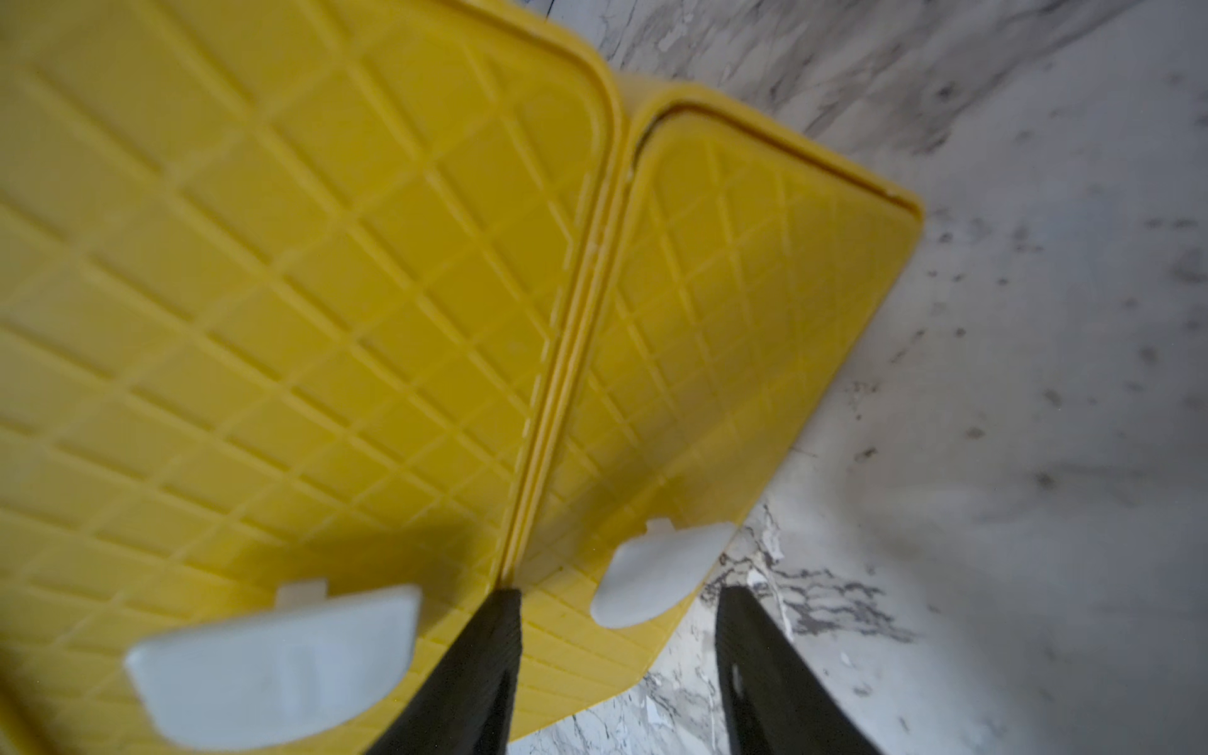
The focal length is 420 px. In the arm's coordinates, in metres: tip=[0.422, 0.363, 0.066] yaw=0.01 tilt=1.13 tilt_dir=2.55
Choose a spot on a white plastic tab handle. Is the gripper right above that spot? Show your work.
White plastic tab handle: pixel (258, 680)
Spot straight below the gripper: (609, 616)
Gap right in the picture: about 0.000 m
Gap up in the picture: about 0.004 m
Picture right, in the arm's axes = (cos(yaw), sin(yaw)) = (cos(0.01), sin(0.01)) = (1.000, 0.010)
Picture up, in the arm's axes = (-sin(yaw), cos(yaw)) = (-0.010, 1.000)
Move = gap right * picture right + gap up * picture up = 0.000 * (1.000, 0.010) + 0.004 * (-0.010, 1.000) = (0.000, 0.004) m
Target = tip + move = (0.422, 0.363) + (0.000, 0.004) = (0.422, 0.367) m
Distance to move = sqrt(0.000^2 + 0.004^2) = 0.004 m
Lined up (within 0.02 m)? 0.004 < 0.02, so yes
